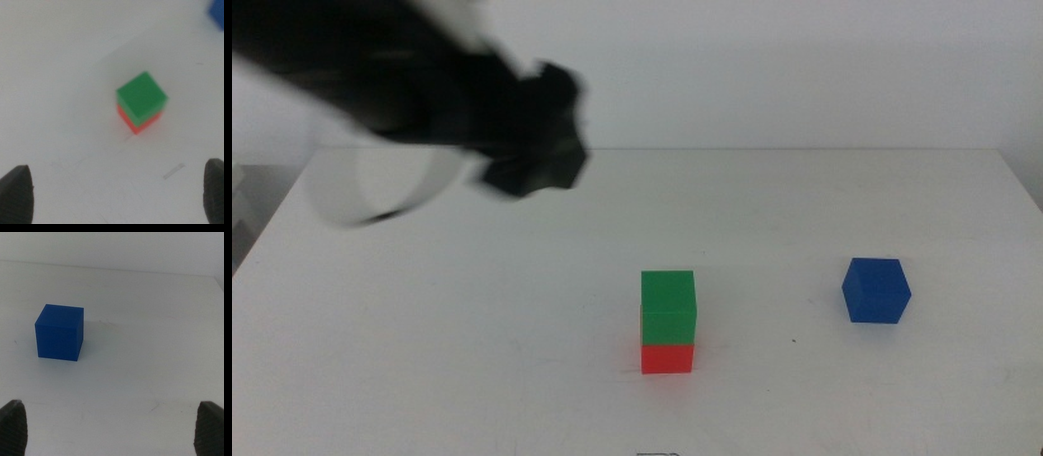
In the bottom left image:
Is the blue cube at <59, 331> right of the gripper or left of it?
left
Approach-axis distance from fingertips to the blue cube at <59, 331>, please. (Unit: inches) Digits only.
8.9
